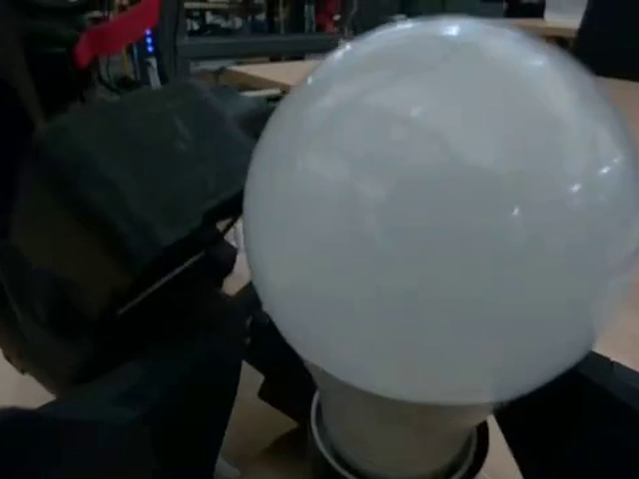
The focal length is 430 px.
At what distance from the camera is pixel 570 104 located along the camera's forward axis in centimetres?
5.4

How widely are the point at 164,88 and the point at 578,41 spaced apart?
1.446 m

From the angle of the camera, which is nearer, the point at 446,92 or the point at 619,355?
the point at 446,92

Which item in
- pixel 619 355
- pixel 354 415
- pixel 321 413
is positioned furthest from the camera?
pixel 619 355

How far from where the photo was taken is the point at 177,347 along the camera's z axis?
79 mm

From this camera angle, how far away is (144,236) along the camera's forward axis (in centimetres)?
7.5

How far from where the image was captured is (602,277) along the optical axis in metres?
0.055

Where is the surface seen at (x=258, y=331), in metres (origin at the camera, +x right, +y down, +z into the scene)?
(-0.020, 0.031, 0.144)

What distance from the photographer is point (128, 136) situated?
8.1 centimetres

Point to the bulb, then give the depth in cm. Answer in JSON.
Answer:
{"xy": [446, 200], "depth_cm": 4.9}

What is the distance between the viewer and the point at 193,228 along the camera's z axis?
7.9 cm

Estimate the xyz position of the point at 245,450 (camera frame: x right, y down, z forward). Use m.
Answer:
(-0.030, 0.085, 0.173)

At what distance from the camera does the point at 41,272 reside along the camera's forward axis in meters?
0.095

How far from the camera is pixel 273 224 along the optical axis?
55 millimetres

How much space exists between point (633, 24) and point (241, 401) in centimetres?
137.6

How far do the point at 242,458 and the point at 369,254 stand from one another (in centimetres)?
15.0

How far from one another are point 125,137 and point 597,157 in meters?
0.076

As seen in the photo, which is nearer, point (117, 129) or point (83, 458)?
point (83, 458)
